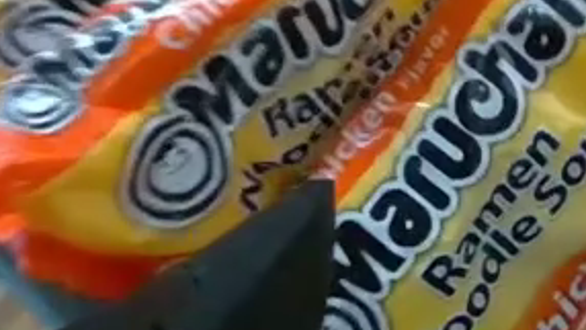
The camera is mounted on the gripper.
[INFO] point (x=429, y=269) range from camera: 12 cm
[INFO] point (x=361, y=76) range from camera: 13 cm
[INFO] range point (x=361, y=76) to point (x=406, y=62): 1 cm
